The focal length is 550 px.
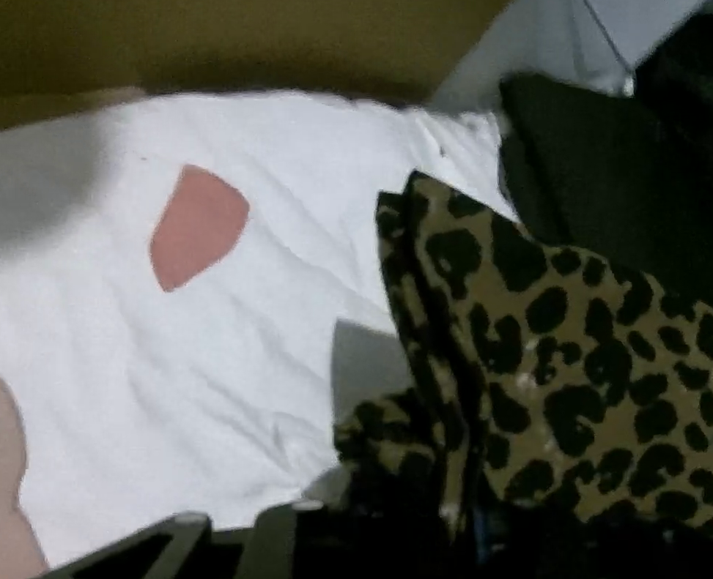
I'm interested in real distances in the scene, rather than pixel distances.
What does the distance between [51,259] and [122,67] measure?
0.138 meters

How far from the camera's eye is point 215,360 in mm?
250

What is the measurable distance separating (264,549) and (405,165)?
288 mm

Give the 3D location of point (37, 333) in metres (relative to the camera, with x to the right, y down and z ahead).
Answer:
(-0.154, 0.017, 0.226)

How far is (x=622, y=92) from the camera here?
16.67 inches

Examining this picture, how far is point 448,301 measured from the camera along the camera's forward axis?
128 mm

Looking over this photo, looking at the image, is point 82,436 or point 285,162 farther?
point 285,162

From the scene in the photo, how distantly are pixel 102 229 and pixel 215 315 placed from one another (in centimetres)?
7.9

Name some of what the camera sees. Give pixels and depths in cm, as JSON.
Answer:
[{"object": "white sheet", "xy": [139, 349], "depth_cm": 24.1}]

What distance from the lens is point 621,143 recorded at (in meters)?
0.388

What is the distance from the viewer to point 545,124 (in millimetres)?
370

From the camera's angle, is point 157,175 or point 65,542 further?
point 157,175

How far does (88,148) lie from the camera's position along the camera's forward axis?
28.0cm

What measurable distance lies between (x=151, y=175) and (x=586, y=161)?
0.296 m

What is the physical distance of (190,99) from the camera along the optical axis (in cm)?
31.5

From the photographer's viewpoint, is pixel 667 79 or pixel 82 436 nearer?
pixel 82 436

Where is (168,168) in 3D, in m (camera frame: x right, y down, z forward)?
(-0.107, -0.070, 0.289)

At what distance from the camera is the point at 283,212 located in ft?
0.982
